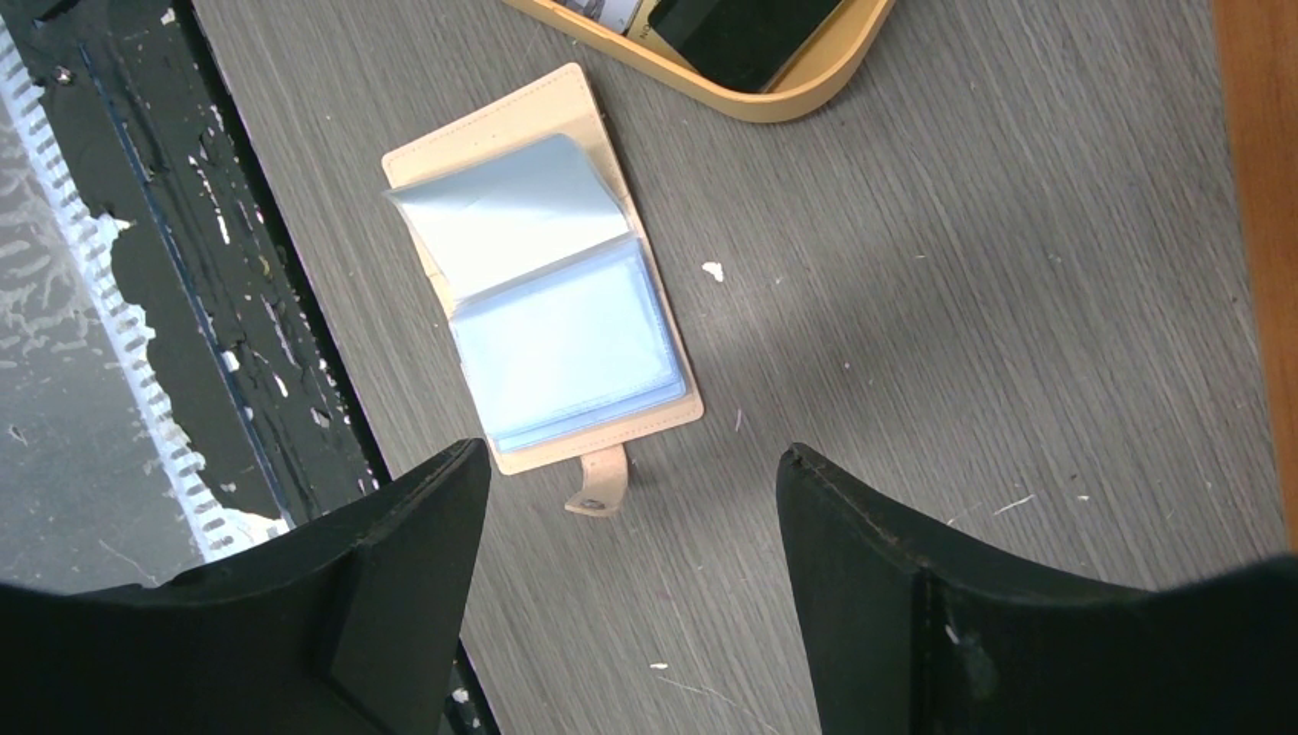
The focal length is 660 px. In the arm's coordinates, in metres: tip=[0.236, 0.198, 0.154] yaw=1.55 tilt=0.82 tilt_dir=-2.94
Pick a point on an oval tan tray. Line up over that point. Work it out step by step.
Oval tan tray: at (818, 75)
Where the gripper would land: (709, 393)
Gap right in the picture ~ 0.043 m
Gap up in the picture ~ 0.127 m
Picture right, in the arm's axes = (cos(yaw), sin(yaw)) = (cos(1.55), sin(1.55)) = (0.021, 1.000)
Picture up, in the arm's axes = (-sin(yaw), cos(yaw)) = (-1.000, 0.021)
Move = gap right * picture right + gap up * picture up = 0.043 * (0.021, 1.000) + 0.127 * (-1.000, 0.021) = (-0.126, 0.046) m
Target = tip + move = (0.236, 0.198) + (-0.126, 0.046) = (0.110, 0.244) m
Distance to move = sqrt((-0.126)**2 + 0.046**2) = 0.134 m
Lined up to begin with (within 0.02 m)? 0.134 >= 0.02, so no
